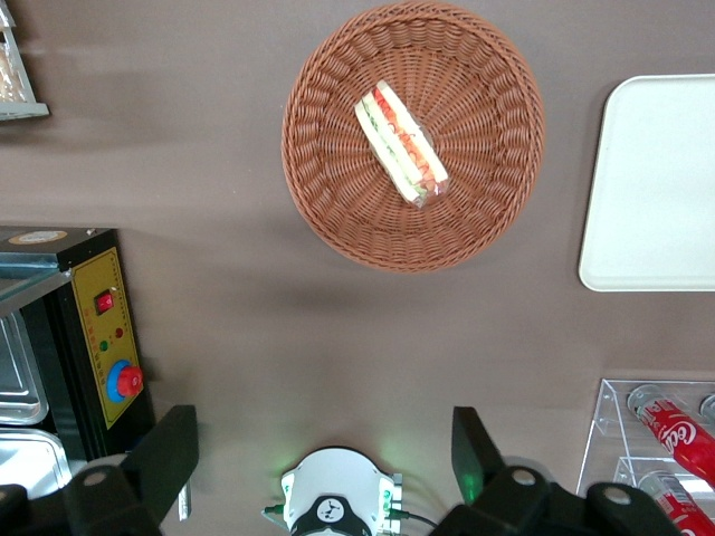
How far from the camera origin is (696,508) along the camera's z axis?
0.545 m

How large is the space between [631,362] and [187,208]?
66.8 cm

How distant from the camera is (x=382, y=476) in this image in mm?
700

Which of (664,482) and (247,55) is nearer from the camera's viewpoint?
(247,55)

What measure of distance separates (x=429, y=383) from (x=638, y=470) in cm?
33.8

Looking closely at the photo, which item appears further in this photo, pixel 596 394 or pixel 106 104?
pixel 596 394

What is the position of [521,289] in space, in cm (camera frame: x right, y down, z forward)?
(22.2, 2.2, 59.8)

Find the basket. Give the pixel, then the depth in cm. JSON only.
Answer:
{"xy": [492, 145], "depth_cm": 52.0}

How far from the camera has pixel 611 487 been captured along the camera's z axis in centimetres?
9.8

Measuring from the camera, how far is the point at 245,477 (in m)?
0.745

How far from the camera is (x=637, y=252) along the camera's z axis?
570mm

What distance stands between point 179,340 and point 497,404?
49.7 cm

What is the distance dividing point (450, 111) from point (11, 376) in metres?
0.651

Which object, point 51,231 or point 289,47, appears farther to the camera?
point 51,231

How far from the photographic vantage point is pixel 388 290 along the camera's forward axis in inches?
23.98

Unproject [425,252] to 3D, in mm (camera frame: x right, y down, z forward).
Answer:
(81, -26, 547)

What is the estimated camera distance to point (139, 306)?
2.091ft

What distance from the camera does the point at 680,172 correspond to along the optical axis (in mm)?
532
